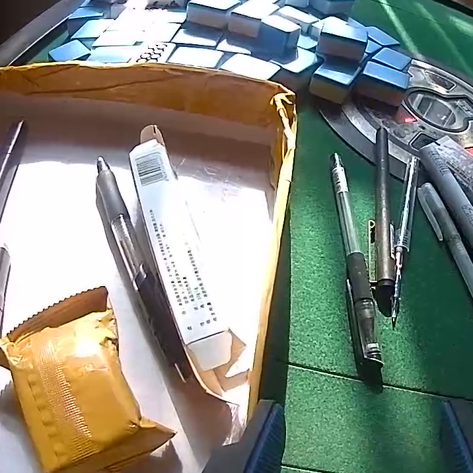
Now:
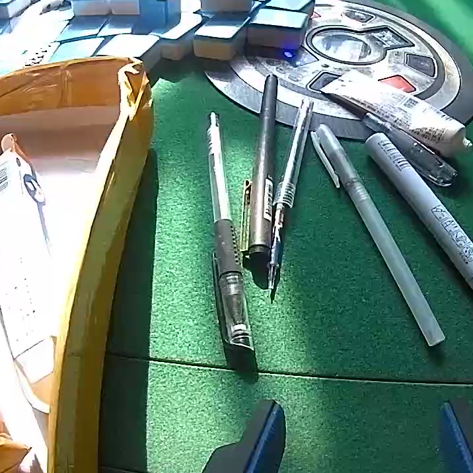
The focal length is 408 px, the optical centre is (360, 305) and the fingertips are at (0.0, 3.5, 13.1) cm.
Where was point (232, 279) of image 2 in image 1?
[367, 304]
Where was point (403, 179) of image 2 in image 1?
out of view
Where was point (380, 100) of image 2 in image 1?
[470, 169]
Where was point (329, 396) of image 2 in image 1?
[436, 409]
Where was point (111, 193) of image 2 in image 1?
[282, 210]
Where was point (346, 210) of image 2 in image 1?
[446, 260]
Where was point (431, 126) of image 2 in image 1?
out of view
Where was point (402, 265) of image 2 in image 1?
out of view
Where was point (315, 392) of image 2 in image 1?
[426, 405]
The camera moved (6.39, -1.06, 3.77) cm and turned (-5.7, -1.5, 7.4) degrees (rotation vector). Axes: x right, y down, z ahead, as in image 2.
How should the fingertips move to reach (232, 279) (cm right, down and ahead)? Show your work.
Same point in image 1: (367, 304)
Lens distortion: small
With the camera's turn undone = (367, 304) rotated by (5.7, 1.5, -7.4) degrees = (375, 262)
Parallax in x = 375 - 232 = 143 px
Pixels from centre = 375 - 360 = 15 px
Depth = (focal length * move right - pixels from centre * move ahead) / parallax = (408 * 6.39 - 15 * 3.77) / 143 = (2607.12 - 56.55) / 143 = 2550.57 / 143 = 17.8 cm
Right of the camera ~ -5.8 cm
Down from the camera ~ -1.2 cm
Offset = (right, down, depth) - fingertips = (-5.8, -1.2, 17.8) - (0.0, 3.5, 13.1) = (-5.8, -4.7, 4.7) cm
Between the fingers? no
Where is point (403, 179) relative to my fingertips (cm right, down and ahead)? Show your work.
Same point in image 1: out of view, so can't triangulate
Depth by eye ~ 21.7 cm
Right of the camera ~ 2.4 cm
Down from the camera ~ -7.0 cm
Offset = (right, down, depth) - fingertips = (2.4, -7.0, 21.7) - (0.0, 3.5, 13.1) = (2.4, -10.5, 8.6) cm
Between the fingers? no
